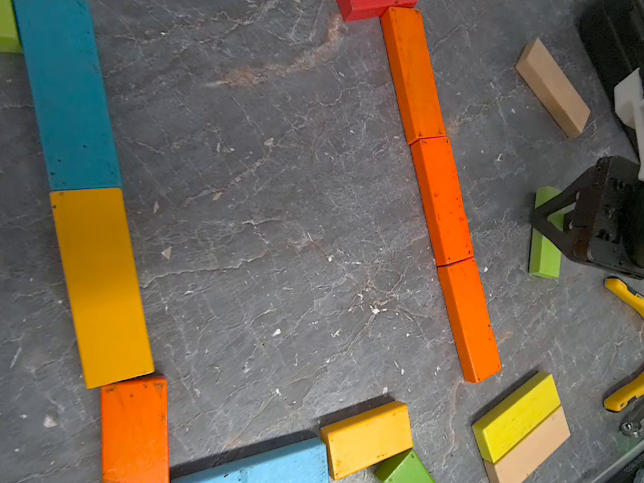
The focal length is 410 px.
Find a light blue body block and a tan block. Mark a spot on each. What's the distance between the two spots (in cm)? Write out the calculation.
Light blue body block: at (53, 16), depth ~ 19.6 cm
Tan block: at (541, 72), depth ~ 37.2 cm
Gap across the image ~ 31.0 cm
Depth gap = 37.2 - 19.6 = 17.6 cm
Distance = sqrt(gap across the image**2 + depth gap**2) = sqrt(31.0**2 + 17.6**2) = 35.6 cm
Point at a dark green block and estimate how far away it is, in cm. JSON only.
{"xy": [403, 473], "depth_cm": 27.7}
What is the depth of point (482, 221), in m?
0.345
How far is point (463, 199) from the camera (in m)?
0.336
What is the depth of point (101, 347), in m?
0.199
